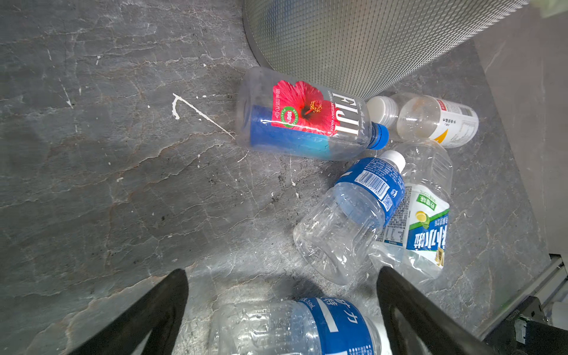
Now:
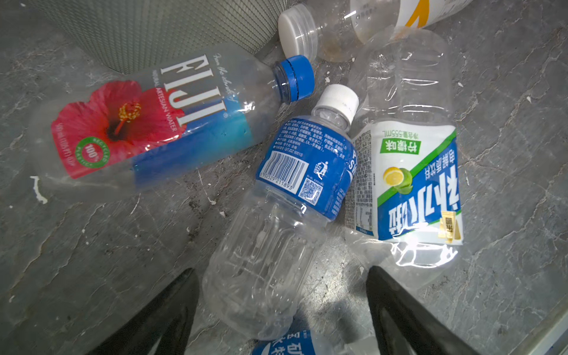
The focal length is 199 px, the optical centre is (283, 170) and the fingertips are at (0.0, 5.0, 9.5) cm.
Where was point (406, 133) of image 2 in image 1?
[431, 196]
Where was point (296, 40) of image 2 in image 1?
[383, 116]
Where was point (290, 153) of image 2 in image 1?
[380, 176]
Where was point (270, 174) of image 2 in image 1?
[366, 183]
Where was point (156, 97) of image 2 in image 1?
[329, 107]
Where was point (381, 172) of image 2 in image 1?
[414, 211]
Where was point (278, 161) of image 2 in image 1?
[371, 177]
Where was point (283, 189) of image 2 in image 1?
[374, 194]
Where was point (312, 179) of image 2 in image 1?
[389, 196]
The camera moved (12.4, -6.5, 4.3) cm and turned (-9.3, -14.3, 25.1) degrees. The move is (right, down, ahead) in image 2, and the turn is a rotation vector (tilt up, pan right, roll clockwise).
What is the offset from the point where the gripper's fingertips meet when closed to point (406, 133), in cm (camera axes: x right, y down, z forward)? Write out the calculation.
Same point in image 1: (431, 196)
Lens distortion: small
Corrected for the turn = (431, 196) rotated by (9.3, 14.3, -25.1) degrees = (520, 69)
Shift in x = 520 - 406 = 114 px
Pixels from centre = 520 - 283 = 237 px
Depth = (focal length * move right - pixels from centre * move ahead) / shift = (199 * 12.4 - 237 * 4.3) / 114 = (2467.6 - 1019.1) / 114 = 1448.5 / 114 = 12.7 cm
Right of the camera ≈ 7.9 cm
Down from the camera ≈ -2.2 cm
Offset = (right, down, depth) - fingertips = (7.9, -2.2, 12.7) - (0.0, 5.0, 9.5) = (7.9, -7.2, 3.2) cm
Is that point where the fingertips would close? no
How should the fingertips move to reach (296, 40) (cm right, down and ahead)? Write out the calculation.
Same point in image 1: (383, 116)
Lens distortion: small
Corrected for the turn = (383, 116) rotated by (9.3, 14.3, -25.1) degrees = (415, 7)
Shift in x = 415 - 296 = 119 px
Pixels from centre = 415 - 283 = 132 px
Depth = (focal length * move right - pixels from centre * move ahead) / shift = (199 * 12.4 - 132 * 4.3) / 119 = (2467.6 - 567.6) / 119 = 1900 / 119 = 16.0 cm
Right of the camera ≈ 1.1 cm
Down from the camera ≈ -9.8 cm
Offset = (right, down, depth) - fingertips = (1.1, -9.8, 16.0) - (0.0, 5.0, 9.5) = (1.1, -14.8, 6.5) cm
Is that point where the fingertips would close? no
